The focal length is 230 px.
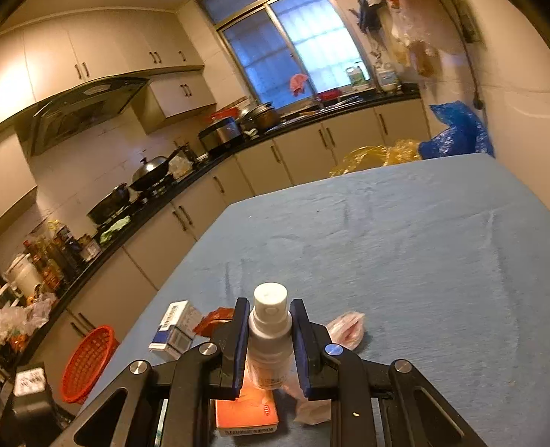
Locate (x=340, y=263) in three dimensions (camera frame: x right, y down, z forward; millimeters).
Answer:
(83, 50, 276)

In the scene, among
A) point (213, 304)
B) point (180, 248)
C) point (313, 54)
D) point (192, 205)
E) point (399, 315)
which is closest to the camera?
point (399, 315)

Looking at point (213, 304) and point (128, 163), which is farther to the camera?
point (128, 163)

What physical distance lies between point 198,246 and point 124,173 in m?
1.378

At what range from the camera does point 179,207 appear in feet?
3.961

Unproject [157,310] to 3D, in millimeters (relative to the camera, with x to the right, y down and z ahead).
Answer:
(-208, 150, 344)

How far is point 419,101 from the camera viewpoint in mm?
1084

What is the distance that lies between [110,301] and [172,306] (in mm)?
768

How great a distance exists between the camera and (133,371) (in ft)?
0.183

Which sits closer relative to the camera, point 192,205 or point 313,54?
point 192,205

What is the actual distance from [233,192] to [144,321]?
1404mm

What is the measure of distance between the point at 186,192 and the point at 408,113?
1469mm

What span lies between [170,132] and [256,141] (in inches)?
34.87

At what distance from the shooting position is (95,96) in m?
0.836

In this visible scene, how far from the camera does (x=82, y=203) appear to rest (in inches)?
42.86

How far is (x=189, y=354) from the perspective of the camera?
69 mm

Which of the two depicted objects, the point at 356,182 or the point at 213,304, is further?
the point at 356,182

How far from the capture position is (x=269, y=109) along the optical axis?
180.4 cm

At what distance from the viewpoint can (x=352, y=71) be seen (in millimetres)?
1561

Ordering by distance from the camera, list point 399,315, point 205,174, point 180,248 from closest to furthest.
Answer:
point 399,315, point 180,248, point 205,174

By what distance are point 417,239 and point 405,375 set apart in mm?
237

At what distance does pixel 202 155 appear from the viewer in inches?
72.81

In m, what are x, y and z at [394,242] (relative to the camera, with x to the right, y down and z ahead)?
(0.154, 0.022, 0.265)
